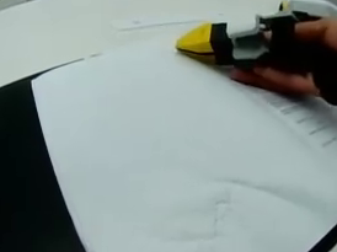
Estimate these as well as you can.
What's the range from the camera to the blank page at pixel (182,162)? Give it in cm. About 17.7 centimetres
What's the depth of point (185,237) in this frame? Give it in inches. About 5.2 inches
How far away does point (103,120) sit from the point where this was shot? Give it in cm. About 21.4 centimetres
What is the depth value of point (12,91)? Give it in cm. About 26.0 centimetres
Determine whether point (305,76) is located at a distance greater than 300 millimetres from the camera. No
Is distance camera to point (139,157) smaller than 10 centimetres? No
